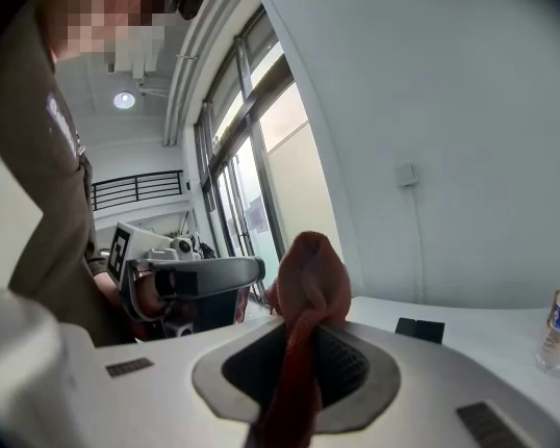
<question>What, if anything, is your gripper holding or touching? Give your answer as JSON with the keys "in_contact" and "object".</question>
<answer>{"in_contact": true, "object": "reddish-pink, soft-looking item"}</answer>
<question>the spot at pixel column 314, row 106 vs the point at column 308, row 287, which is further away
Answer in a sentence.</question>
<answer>As for the spot at pixel column 314, row 106 and the point at column 308, row 287, the farther away is the spot at pixel column 314, row 106.</answer>
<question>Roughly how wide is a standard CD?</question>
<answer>A standard CD is about 12 centimetres across.</answer>
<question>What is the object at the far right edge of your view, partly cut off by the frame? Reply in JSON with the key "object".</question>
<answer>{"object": "clear plastic bottle"}</answer>
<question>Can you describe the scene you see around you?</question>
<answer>I'm in a bright room with white walls, tall dark-framed windows and a railing on an upper level. A person in dark brownish clothing stands on the left beside a pale work surface, near a grey device with a black-and-white marker on it. A reddish-pink, soft-looking object is in the middle of my view.</answer>
